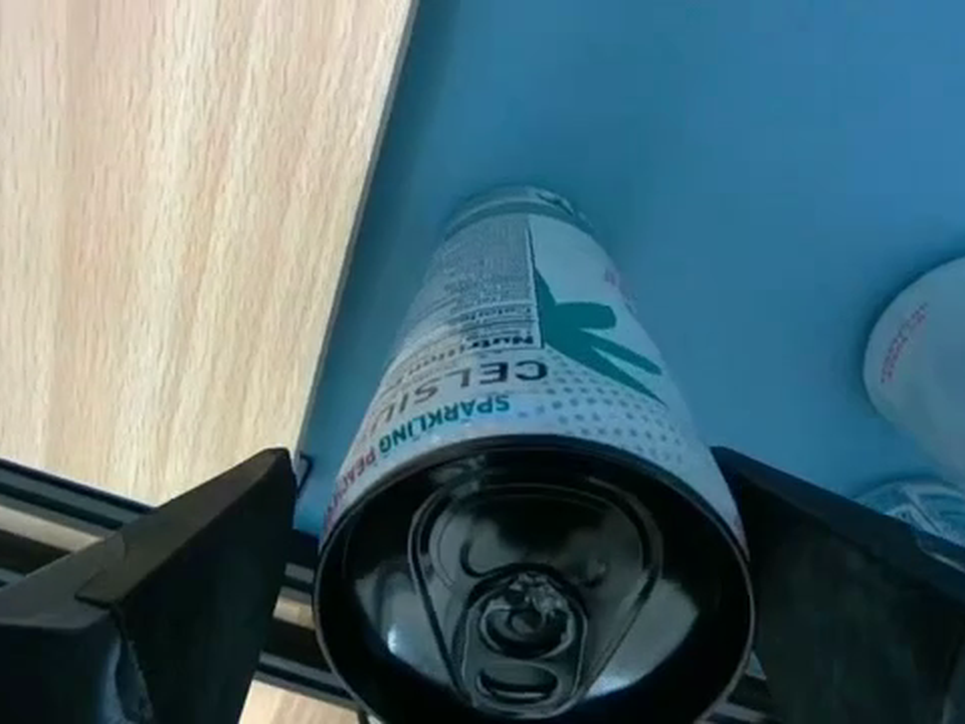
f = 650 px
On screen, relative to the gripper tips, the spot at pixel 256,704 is lower.
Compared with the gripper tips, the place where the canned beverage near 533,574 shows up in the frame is lower.
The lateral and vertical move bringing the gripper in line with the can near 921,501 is 15.4 centimeters to the right and 6.0 centimeters down.
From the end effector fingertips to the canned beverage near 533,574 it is 3.5 centimeters.
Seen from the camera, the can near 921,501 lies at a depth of 21.7 centimeters.
